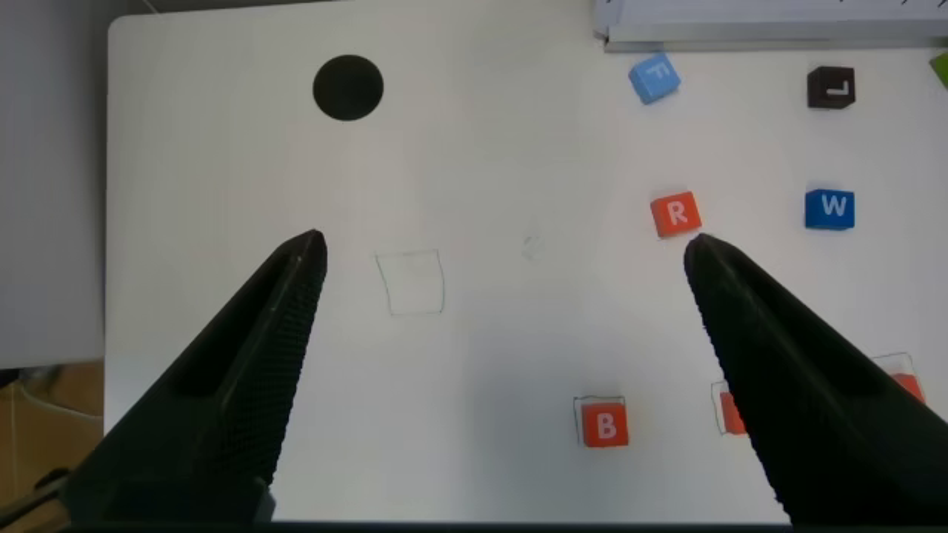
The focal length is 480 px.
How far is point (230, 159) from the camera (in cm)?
38.8
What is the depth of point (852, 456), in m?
0.07
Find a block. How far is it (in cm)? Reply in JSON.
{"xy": [831, 205], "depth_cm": 37.5}
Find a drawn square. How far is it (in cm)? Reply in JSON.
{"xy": [412, 276], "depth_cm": 37.7}
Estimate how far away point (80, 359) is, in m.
0.35
